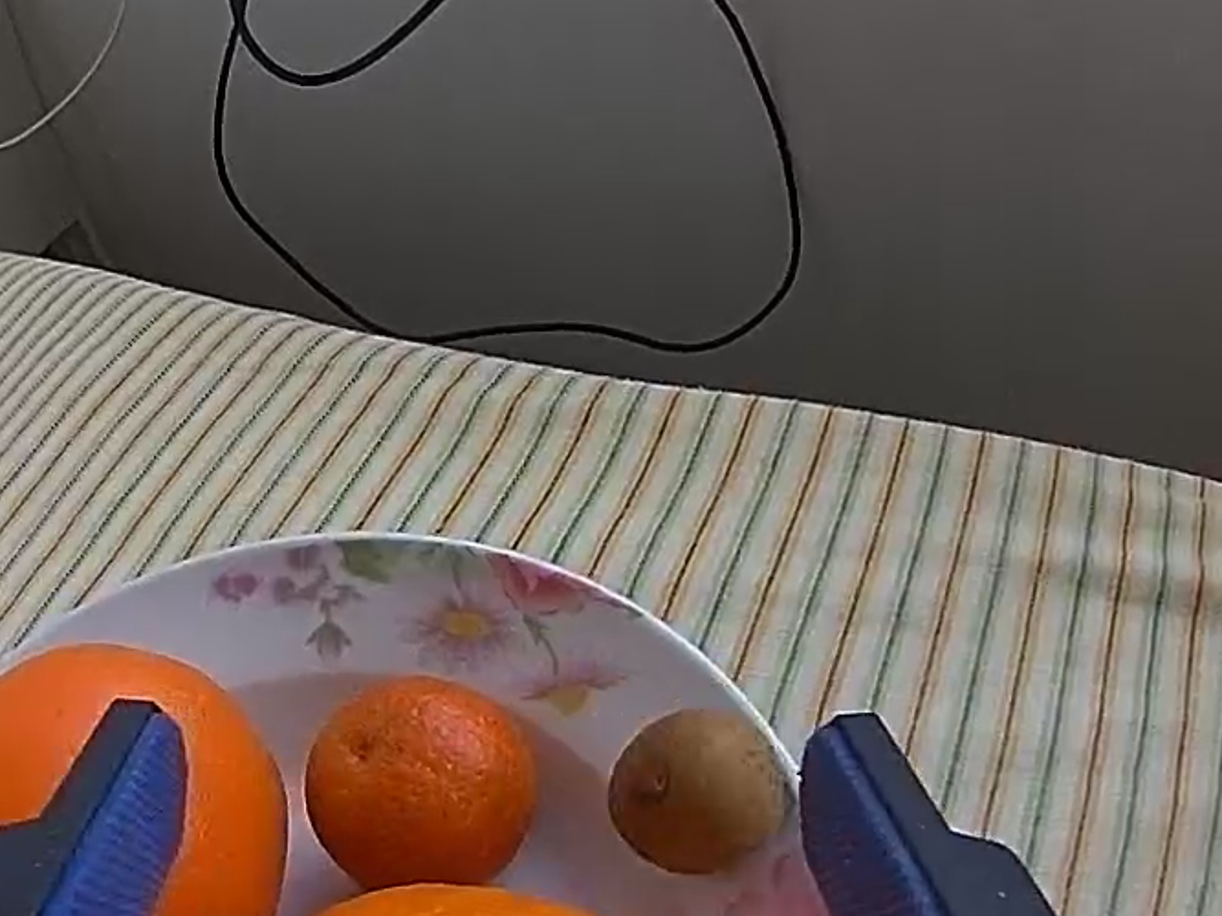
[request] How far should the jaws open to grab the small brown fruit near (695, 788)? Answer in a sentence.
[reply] The physical width of the small brown fruit near (695, 788) comes out to 2.7 cm.
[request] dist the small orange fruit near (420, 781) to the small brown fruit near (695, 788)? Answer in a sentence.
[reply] A straight line from the small orange fruit near (420, 781) to the small brown fruit near (695, 788) would be 4.3 cm long.
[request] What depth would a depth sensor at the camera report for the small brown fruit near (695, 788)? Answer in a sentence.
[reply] The small brown fruit near (695, 788) sits 16.3 cm from the camera.
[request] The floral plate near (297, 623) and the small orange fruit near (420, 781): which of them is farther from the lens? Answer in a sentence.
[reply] Looking at the floral plate near (297, 623) and the small orange fruit near (420, 781), the one further back is the floral plate.
